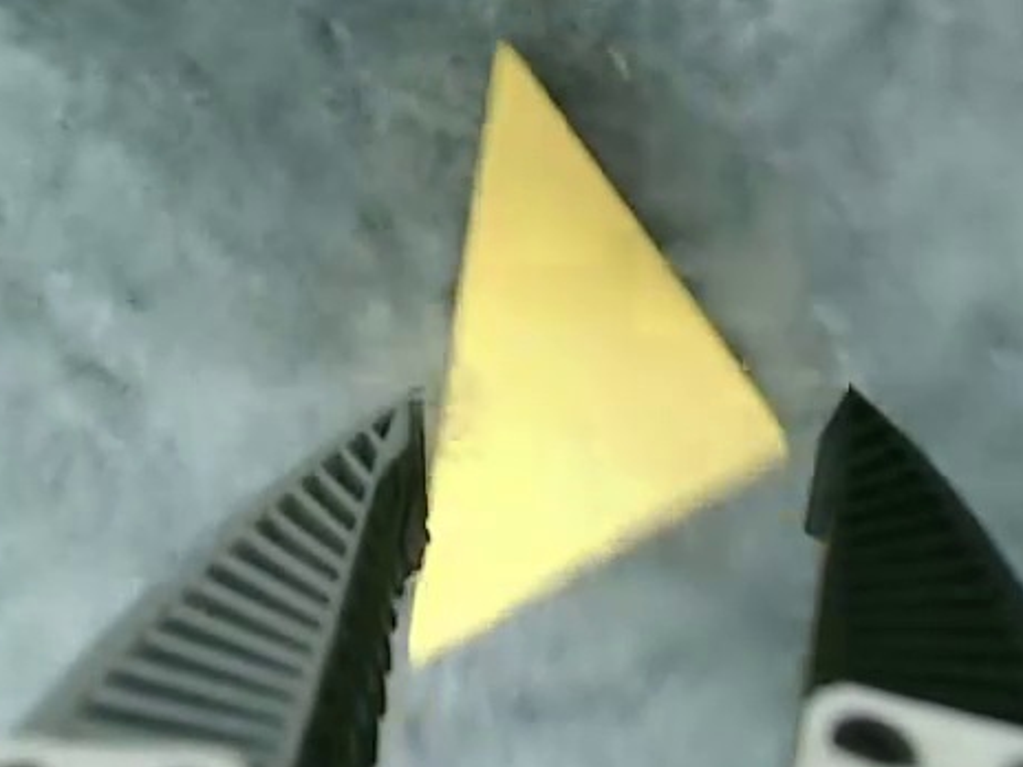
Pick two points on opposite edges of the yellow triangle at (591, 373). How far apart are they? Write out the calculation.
Physical size ≈ 4.6 cm
Edges: (452, 353), (761, 399)
Size in pixels = √((761 − 452)² + (399 − 353)²) = 312 px
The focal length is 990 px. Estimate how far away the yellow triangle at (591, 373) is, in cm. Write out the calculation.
Depth = focal length × physical size / size in pixels = 990 × 4.6 / 312 = 14.6 cm
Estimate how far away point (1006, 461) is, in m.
0.153
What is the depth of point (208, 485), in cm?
15.7
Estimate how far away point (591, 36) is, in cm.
13.1
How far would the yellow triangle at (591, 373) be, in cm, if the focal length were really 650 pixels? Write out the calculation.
Depth = focal length × physical size / size in pixels = 650 × 4.6 / 312 = 9.6 cm
